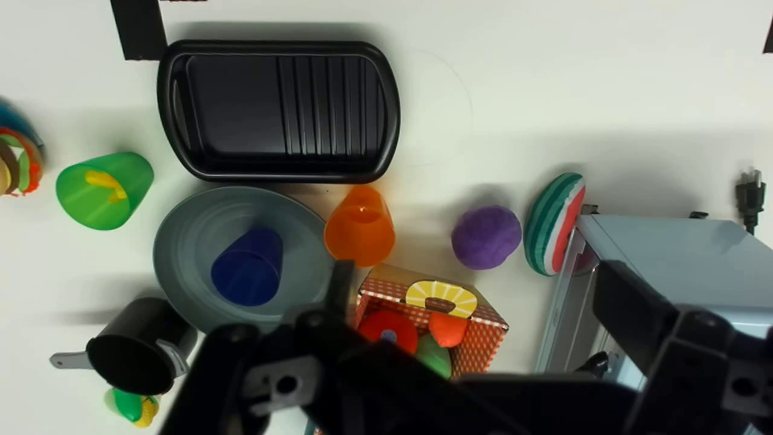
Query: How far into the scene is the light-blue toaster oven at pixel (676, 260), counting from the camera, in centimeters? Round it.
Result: Approximately 43 cm.
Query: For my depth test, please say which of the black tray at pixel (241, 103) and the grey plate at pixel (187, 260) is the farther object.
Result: The grey plate is further.
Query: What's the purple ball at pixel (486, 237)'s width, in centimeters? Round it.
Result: 8 cm
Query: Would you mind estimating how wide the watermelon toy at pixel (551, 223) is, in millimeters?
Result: It's about 52 mm across.
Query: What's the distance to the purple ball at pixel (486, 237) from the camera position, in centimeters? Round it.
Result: The purple ball at pixel (486, 237) sits about 50 cm away.
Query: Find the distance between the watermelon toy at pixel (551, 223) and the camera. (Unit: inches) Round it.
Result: Roughly 20 in.
